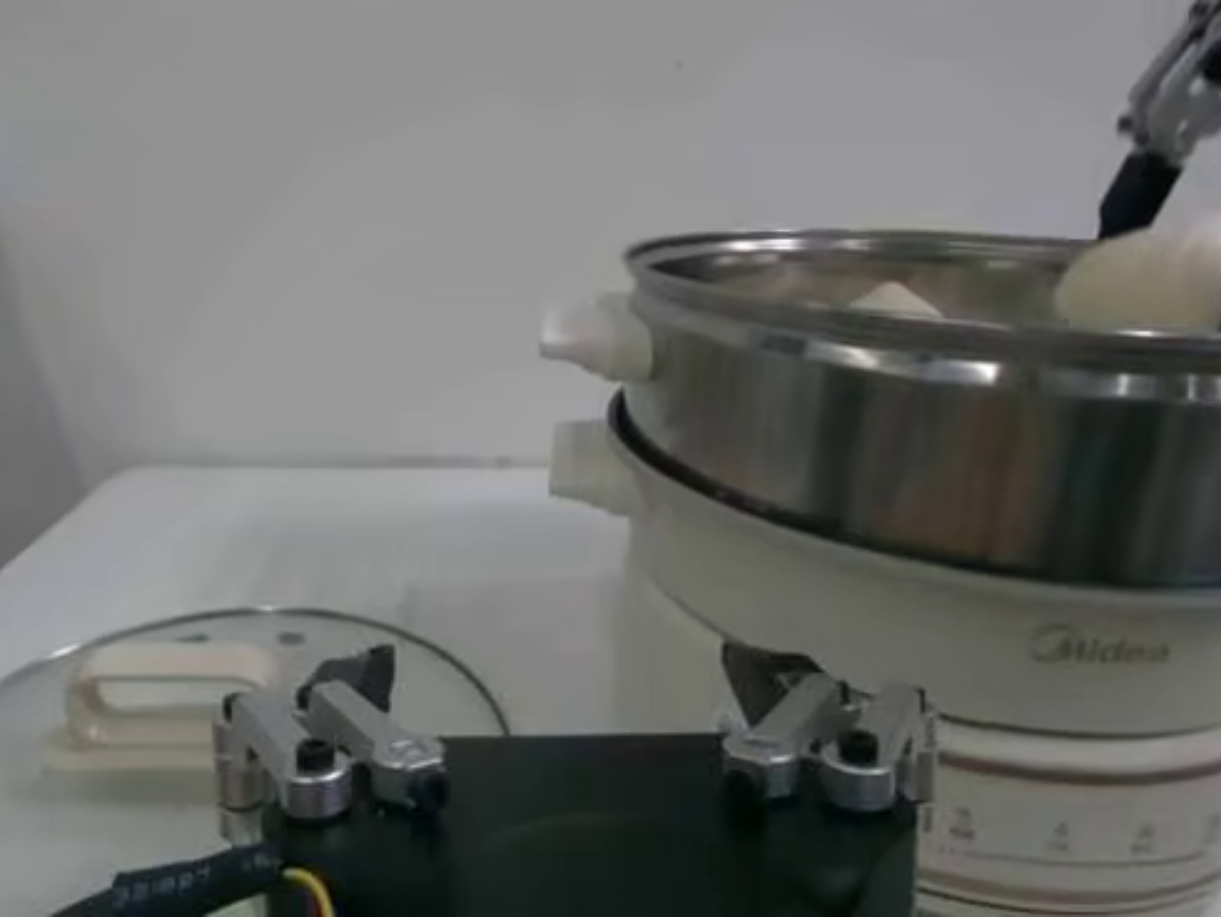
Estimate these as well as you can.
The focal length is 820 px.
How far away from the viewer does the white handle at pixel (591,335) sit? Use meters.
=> The depth is 0.330 m.
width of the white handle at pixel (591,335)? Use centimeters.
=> It's about 4.3 cm across.
